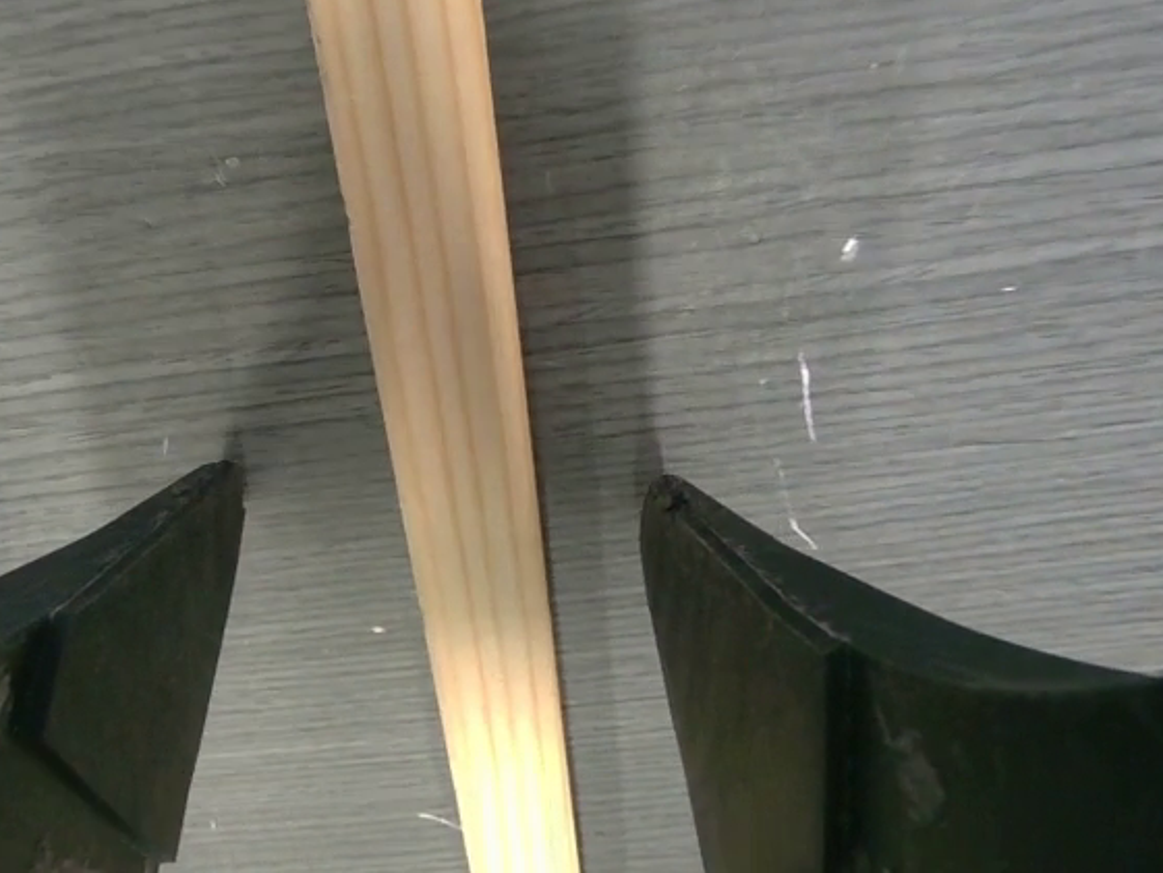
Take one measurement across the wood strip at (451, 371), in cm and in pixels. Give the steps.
Real span ≈ 2.0 cm
Edges: (378, 383), (522, 361)
Span in pixels = √((522 − 378)² + (383 − 361)²) = 146 px
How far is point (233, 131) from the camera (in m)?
0.13
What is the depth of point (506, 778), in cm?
14.7
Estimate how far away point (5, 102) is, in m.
0.13
